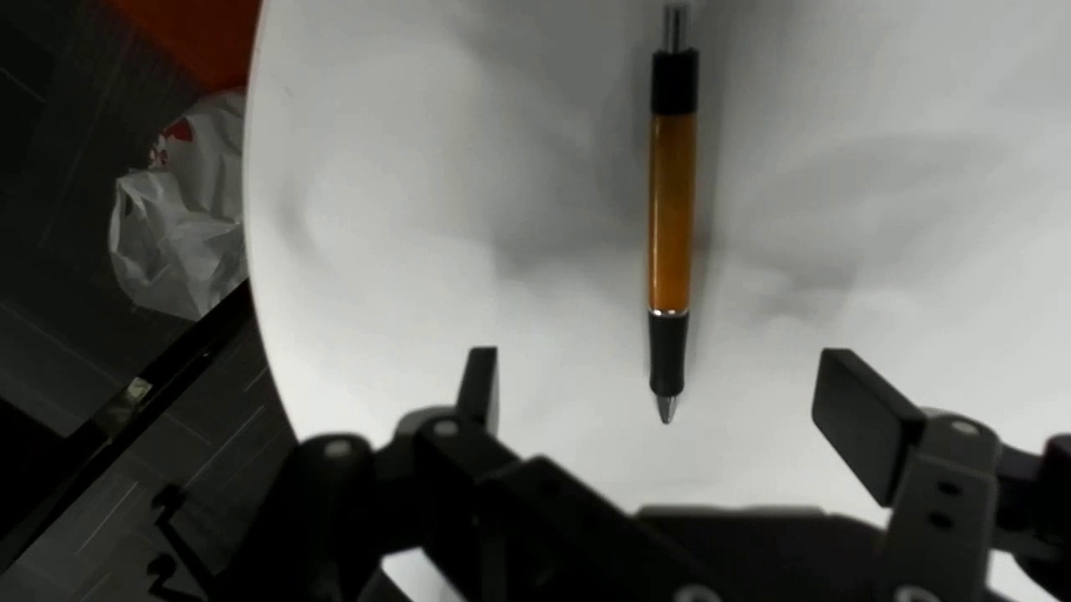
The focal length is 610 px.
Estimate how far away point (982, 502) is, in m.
0.088
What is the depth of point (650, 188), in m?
0.176
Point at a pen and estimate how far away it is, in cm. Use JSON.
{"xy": [673, 210], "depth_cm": 17.5}
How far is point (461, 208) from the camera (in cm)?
19.7
